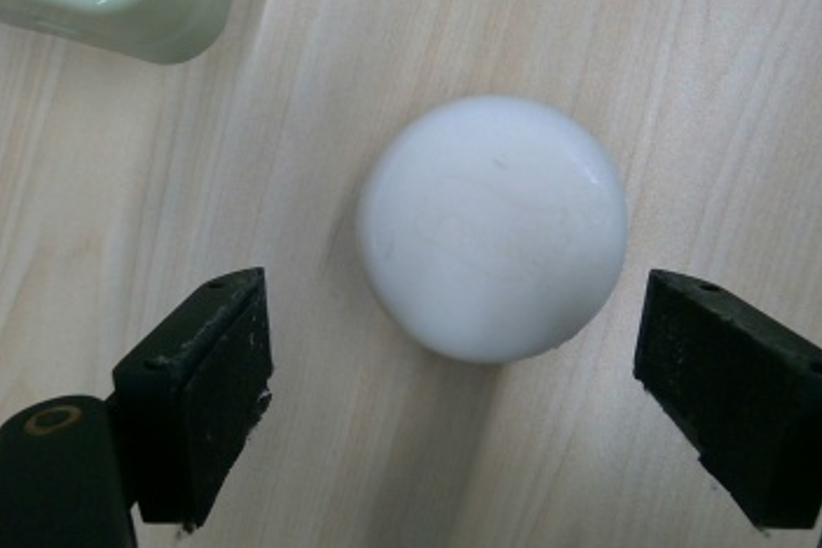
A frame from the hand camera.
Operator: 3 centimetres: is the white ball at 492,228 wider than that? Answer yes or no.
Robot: Yes.
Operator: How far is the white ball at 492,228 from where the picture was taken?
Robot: Roughly 11.5 centimetres.
